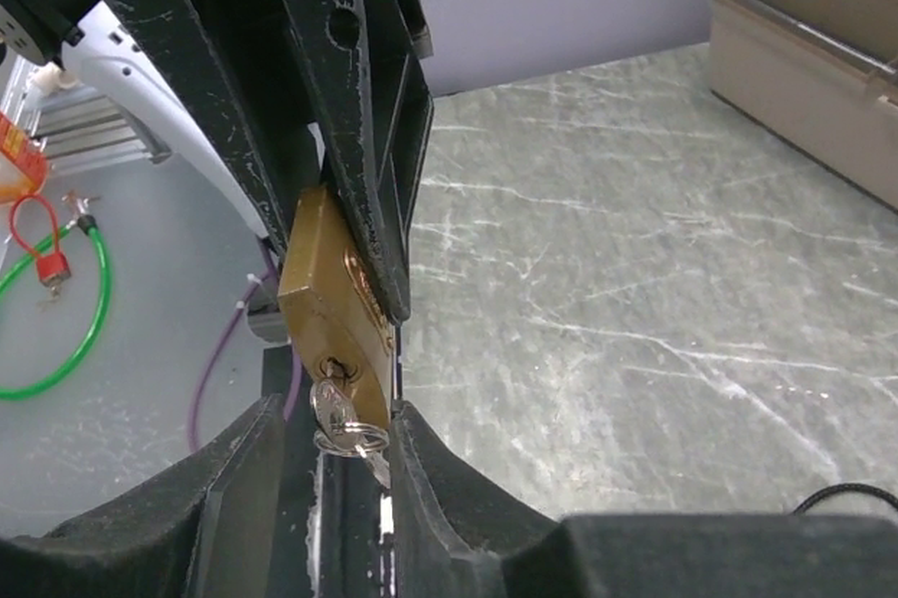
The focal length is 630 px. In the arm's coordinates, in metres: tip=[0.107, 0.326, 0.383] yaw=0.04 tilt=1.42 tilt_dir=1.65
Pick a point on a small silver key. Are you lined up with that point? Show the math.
Small silver key: at (348, 438)
Going straight down, the gripper lands at: (346, 430)
Error right in the picture ≈ -0.001 m
Error up in the picture ≈ -0.001 m
Picture right, in the arm's axes = (cos(yaw), sin(yaw)) = (cos(0.04), sin(0.04)) = (0.999, 0.040)
Picture up, in the arm's axes = (-sin(yaw), cos(yaw)) = (-0.040, 0.999)
Move = error right · picture right + error up · picture up = -0.001 · (0.999, 0.040) + (-0.001) · (-0.040, 0.999) = (-0.001, -0.001) m
New position = tip + move = (0.107, 0.326) + (-0.001, -0.001) = (0.106, 0.325) m
Distance to move = √((-0.001)² + (-0.001)²) = 0.001 m
Lined up (within 0.02 m)? 0.001 < 0.02, so yes
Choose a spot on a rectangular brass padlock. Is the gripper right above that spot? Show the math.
Rectangular brass padlock: at (339, 326)
Going straight down, the gripper lands at: (346, 430)
Error right in the picture ≈ 0.004 m
Error up in the picture ≈ 0.019 m
Picture right, in the arm's axes = (cos(yaw), sin(yaw)) = (cos(0.04), sin(0.04)) = (0.999, 0.040)
Picture up, in the arm's axes = (-sin(yaw), cos(yaw)) = (-0.040, 0.999)
Move = error right · picture right + error up · picture up = 0.004 · (0.999, 0.040) + 0.019 · (-0.040, 0.999) = (0.003, 0.019) m
New position = tip + move = (0.107, 0.326) + (0.003, 0.019) = (0.110, 0.345) m
Distance to move = √(0.003² + 0.019²) = 0.019 m
Lined up (within 0.02 m)? 0.019 < 0.02, so yes
